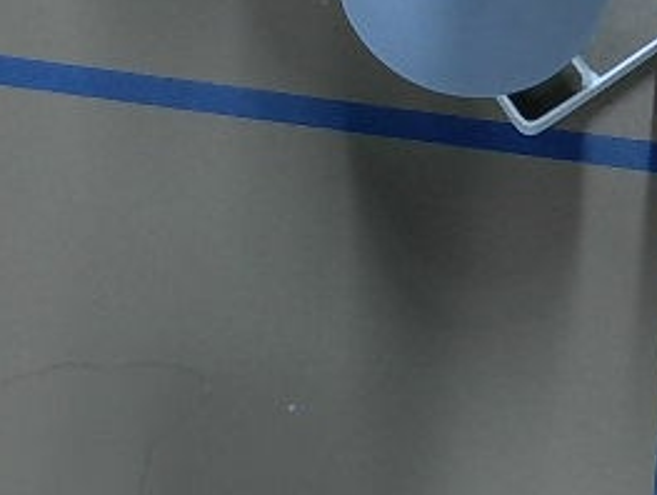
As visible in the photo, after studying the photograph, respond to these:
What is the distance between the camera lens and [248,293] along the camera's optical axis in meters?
0.385

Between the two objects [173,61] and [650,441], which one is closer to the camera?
[650,441]

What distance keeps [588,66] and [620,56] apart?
1.4cm

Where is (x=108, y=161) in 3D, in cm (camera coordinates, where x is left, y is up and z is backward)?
(7.2, 2.8, -39.7)

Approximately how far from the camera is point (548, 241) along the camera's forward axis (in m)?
0.372

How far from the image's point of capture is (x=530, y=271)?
14.63 inches

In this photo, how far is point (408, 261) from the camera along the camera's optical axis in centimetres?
37.8

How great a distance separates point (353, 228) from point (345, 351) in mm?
40

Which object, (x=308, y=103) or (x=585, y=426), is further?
(x=308, y=103)

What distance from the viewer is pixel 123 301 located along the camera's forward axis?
0.391 metres

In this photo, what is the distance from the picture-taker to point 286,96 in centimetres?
39.0

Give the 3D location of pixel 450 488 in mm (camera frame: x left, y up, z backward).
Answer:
(-39, -78, -368)

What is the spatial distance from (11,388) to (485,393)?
15.5cm

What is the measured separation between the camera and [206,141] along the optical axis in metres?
0.393

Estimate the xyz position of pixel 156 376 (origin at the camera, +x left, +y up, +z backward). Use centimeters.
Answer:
(5.5, -4.2, -38.7)

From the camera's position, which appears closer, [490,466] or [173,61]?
[490,466]

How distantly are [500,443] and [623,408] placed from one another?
0.041 metres

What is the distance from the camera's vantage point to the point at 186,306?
0.388 meters

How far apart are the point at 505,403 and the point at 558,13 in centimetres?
14.2

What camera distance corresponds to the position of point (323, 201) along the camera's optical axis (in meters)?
0.385

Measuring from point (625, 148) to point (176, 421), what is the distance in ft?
0.564
